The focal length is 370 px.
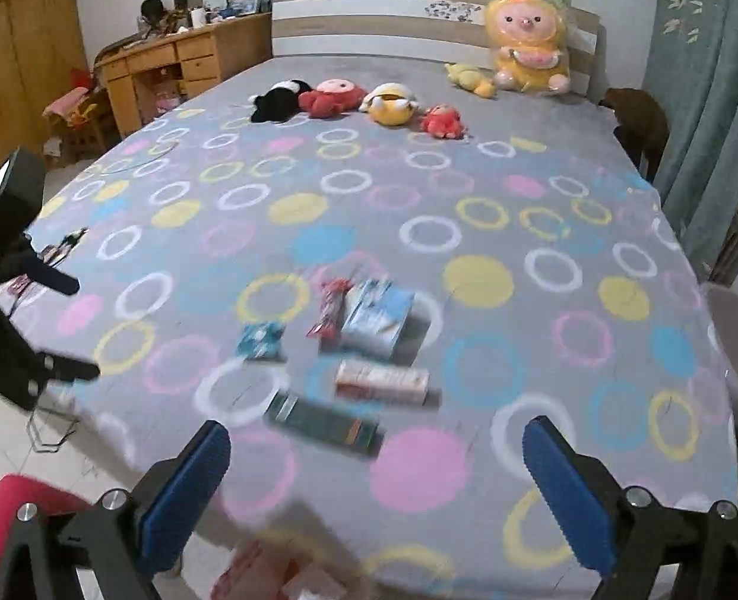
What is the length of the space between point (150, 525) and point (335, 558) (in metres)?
0.311

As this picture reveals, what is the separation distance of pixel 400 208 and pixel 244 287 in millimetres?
319

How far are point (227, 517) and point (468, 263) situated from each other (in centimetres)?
48.8

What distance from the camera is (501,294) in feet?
1.700

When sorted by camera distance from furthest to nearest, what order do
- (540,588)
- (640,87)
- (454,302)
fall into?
(640,87) > (454,302) > (540,588)

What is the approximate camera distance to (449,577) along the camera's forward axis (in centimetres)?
27.4

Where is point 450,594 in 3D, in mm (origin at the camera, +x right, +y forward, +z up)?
(81, 278, -300)

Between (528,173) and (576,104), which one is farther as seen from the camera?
(576,104)

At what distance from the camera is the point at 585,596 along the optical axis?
0.808 feet

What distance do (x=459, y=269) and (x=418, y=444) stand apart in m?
0.289

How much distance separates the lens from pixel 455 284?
532mm

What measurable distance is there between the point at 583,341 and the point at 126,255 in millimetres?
804

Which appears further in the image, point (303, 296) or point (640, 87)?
point (640, 87)

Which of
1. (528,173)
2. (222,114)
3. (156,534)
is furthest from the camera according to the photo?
(222,114)

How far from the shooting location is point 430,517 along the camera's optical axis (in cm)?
31.3

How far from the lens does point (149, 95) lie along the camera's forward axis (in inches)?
74.63

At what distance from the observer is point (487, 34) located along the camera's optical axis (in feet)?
4.313

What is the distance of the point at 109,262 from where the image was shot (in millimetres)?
584

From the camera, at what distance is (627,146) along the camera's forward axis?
1.176 meters

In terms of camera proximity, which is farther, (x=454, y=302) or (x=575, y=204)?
(x=575, y=204)

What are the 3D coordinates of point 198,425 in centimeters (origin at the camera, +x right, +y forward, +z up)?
(-20.2, 37.7, -14.4)

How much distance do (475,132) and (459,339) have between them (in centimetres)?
75.1

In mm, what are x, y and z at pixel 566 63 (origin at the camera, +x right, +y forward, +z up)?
(841, 1173, 1049)
